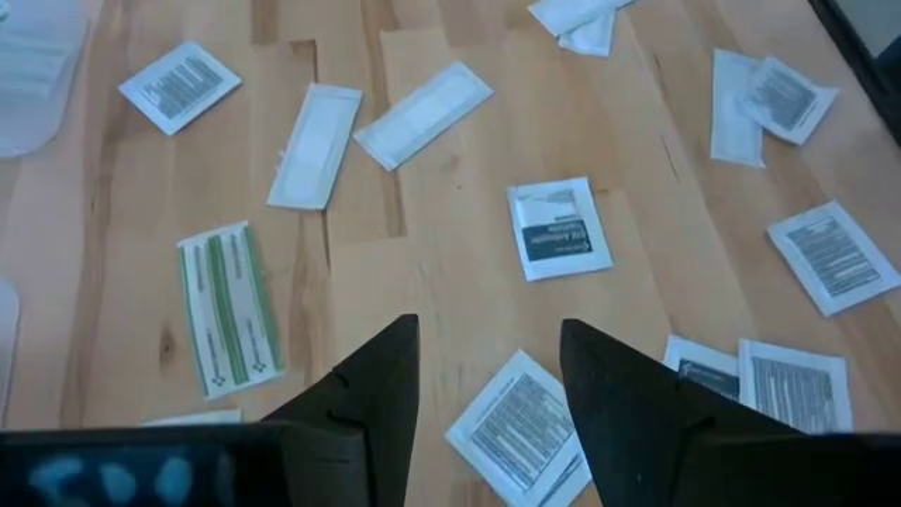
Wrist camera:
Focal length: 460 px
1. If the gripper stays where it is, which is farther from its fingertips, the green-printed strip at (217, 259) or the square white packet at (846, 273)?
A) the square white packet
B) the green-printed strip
A) the square white packet
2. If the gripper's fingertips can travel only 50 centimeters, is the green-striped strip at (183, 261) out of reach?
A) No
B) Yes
A) No
